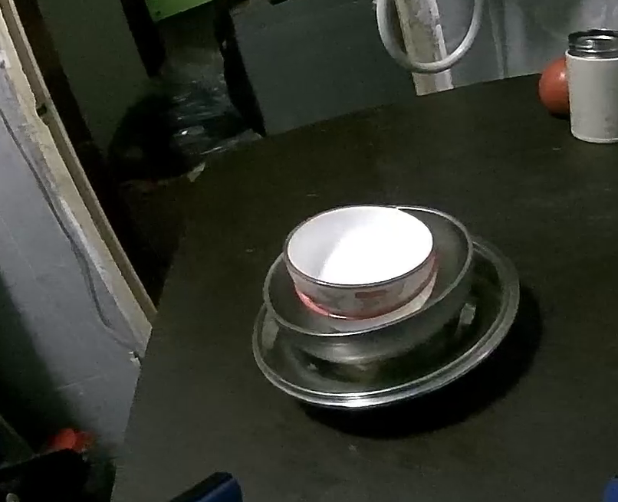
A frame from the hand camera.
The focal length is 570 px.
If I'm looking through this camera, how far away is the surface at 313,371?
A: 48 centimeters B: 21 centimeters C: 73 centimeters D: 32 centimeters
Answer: D
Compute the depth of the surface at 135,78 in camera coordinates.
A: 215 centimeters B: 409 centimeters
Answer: A
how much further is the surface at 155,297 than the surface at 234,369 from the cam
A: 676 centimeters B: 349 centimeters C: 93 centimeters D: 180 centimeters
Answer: C
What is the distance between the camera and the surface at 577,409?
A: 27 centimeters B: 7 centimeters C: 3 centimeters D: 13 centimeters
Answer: A
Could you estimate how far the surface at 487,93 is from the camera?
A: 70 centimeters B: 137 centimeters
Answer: A
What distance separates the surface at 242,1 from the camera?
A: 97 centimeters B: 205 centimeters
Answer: B
